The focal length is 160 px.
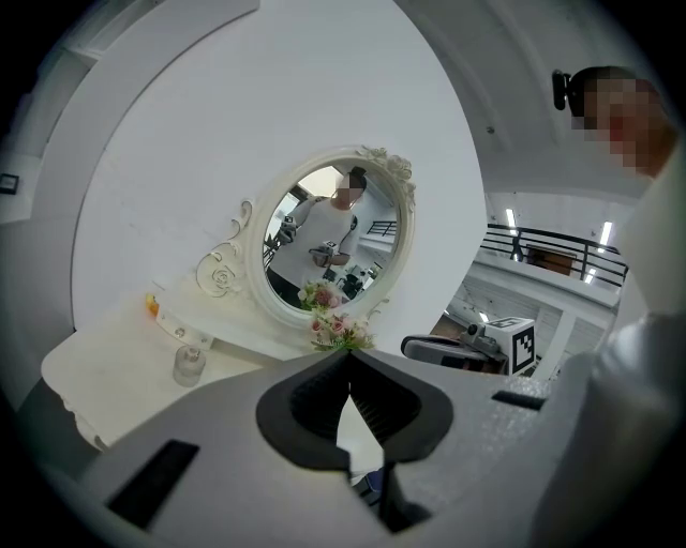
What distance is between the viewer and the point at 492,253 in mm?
2765

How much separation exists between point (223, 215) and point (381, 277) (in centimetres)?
55.9

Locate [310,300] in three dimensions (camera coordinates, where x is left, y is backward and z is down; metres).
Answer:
(0.117, -0.548, 0.101)

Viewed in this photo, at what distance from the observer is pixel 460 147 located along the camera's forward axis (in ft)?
1.961

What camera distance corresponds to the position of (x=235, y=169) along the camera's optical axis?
0.354m

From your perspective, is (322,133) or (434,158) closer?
(322,133)

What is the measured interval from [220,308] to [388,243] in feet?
1.977

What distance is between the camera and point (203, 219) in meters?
0.357

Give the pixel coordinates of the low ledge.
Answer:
(177, 326)

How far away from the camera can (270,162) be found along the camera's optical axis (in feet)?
1.251

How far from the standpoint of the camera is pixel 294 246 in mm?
476

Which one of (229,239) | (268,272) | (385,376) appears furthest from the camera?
(268,272)

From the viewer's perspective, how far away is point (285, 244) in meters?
0.463

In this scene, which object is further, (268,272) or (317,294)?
(317,294)

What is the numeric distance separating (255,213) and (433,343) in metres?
0.469

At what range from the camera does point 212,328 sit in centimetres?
33.1

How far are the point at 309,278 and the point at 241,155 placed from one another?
1.395 feet

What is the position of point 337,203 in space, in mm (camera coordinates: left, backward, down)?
(22, -487, -212)
